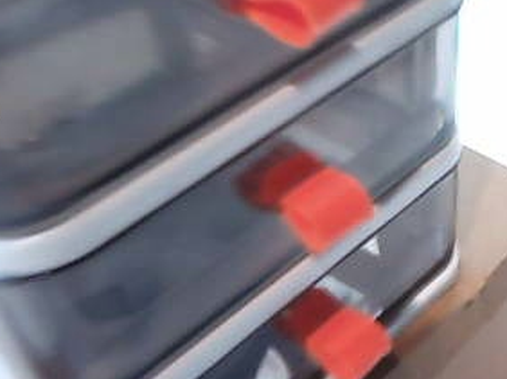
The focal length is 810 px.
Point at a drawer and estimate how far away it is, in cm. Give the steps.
Position in the image: (274, 218)
Edge pixels: (21, 345), (454, 126)
Apparent size = √((454 − 21)² + (345 − 126)²) = 485 px
Physical size ≈ 12.1 cm
Depth = focal length × physical size / apparent size = 810 × 12.1 / 485 = 20.2 cm
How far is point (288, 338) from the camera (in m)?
0.22
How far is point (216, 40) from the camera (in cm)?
15.6
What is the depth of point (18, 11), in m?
0.13
